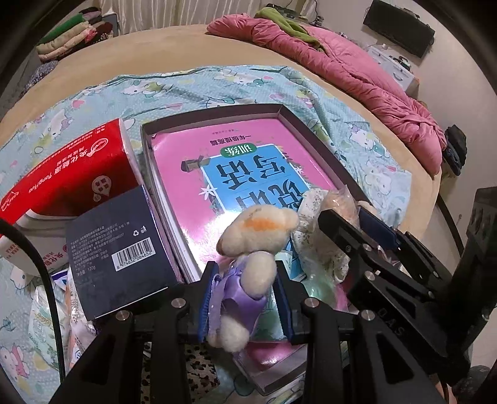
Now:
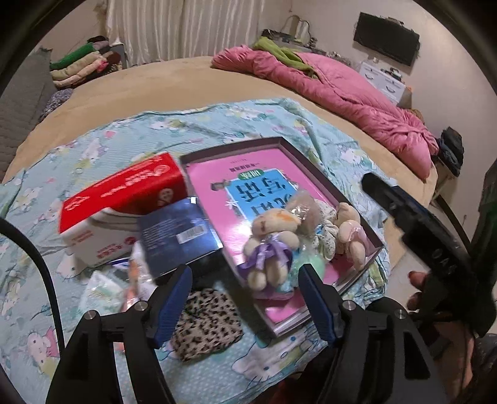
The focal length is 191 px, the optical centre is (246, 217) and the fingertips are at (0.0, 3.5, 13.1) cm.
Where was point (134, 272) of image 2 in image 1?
[68, 302]
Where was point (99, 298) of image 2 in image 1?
[43, 324]
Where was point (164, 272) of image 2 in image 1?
[97, 315]
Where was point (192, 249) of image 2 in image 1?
[133, 282]
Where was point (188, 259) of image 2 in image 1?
[128, 299]
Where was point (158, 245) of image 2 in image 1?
[88, 271]
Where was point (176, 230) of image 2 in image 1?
[111, 246]
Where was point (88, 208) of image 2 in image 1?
[16, 209]
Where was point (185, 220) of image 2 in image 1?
[125, 230]
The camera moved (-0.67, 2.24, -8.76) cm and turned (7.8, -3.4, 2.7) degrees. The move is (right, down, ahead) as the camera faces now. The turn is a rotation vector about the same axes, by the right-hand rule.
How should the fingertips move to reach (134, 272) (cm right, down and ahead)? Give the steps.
In image 1: (68, 302)
Lens distortion: too large to triangulate
Estimated depth ≈ 16.5 cm
Right of the camera ≈ -11.5 cm
Down from the camera ≈ 5.6 cm
Offset = (right, down, depth) - fingertips = (-11.5, 5.6, 16.5) - (0.0, 3.5, 13.1) = (-11.5, 2.1, 3.4) cm
Between the fingers? no
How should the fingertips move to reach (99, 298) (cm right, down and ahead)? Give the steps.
In image 1: (43, 324)
Lens distortion: too large to triangulate
Estimated depth ≈ 15.7 cm
Right of the camera ≈ -17.1 cm
Down from the camera ≈ 9.4 cm
Offset = (right, down, depth) - fingertips = (-17.1, 9.4, 15.7) - (0.0, 3.5, 13.1) = (-17.1, 5.9, 2.6) cm
Between the fingers? no
